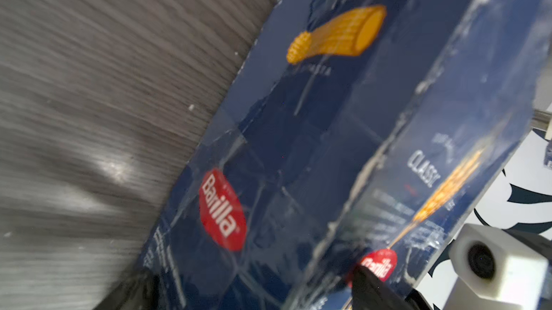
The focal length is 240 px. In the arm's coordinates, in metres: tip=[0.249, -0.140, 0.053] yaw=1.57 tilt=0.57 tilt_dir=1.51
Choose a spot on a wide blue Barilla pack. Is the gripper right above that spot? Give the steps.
Wide blue Barilla pack: at (333, 81)
Where the gripper would land: (206, 217)
Error right in the image ≈ 0.026 m
Error up in the image ≈ 0.073 m
Image right, in the arm's axes = (cos(yaw), sin(yaw)) = (cos(1.57), sin(1.57)) = (0.001, 1.000)
Image up, in the arm's axes = (-sin(yaw), cos(yaw)) = (-1.000, 0.001)
Move = error right * image right + error up * image up = 0.026 * (0.001, 1.000) + 0.073 * (-1.000, 0.001) = (-0.073, 0.026) m
New position = tip + move = (0.249, -0.140) + (-0.073, 0.026) = (0.176, -0.114) m
Distance to move = sqrt((-0.073)^2 + 0.026^2) = 0.077 m
Lined up (within 0.02 m)? 0.077 >= 0.02, so no
